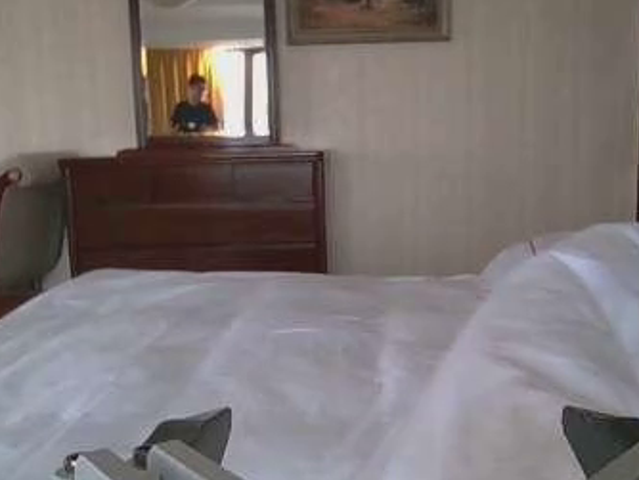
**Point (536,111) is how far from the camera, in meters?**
approx. 3.62 m

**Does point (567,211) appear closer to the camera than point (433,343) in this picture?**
nope

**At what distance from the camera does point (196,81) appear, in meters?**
approx. 3.67 m

